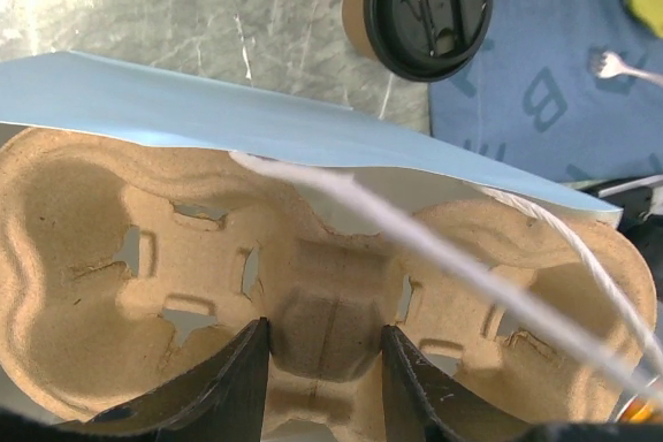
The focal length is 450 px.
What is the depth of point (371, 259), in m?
0.142
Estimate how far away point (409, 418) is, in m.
0.075
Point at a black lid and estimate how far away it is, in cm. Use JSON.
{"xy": [423, 39], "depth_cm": 27.7}
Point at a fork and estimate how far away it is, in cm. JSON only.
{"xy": [607, 66], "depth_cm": 45.0}
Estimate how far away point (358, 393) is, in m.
0.164
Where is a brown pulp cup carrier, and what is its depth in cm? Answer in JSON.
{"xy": [83, 336], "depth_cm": 15.9}
